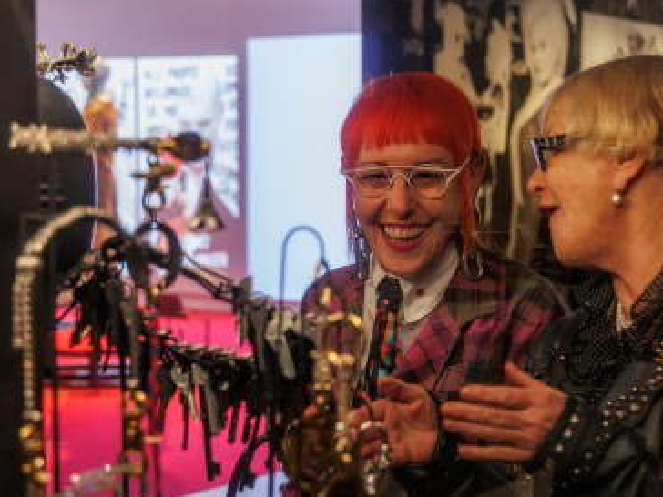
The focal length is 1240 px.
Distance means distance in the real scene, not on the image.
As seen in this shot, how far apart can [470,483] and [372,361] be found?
0.15 m

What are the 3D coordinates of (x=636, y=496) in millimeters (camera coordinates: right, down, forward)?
(279, 227, 1118)

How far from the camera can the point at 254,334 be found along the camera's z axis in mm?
1046

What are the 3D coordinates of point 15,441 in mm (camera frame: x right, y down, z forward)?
(-265, 163, 1060)

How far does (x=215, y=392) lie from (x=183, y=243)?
14cm

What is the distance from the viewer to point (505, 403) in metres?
1.11

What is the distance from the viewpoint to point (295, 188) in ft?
3.60

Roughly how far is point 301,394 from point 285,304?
8 cm

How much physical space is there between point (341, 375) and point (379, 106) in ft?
0.81

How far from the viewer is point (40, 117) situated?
3.52ft

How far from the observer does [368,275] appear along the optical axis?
110cm

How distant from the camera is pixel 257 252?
3.46ft

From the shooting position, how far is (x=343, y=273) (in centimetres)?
108

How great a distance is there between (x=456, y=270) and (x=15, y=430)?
41 centimetres

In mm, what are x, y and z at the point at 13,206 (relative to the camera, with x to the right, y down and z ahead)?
(-262, -34, 1050)

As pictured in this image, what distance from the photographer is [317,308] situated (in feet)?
3.47

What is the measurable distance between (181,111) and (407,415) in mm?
330

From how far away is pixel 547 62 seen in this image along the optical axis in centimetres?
114
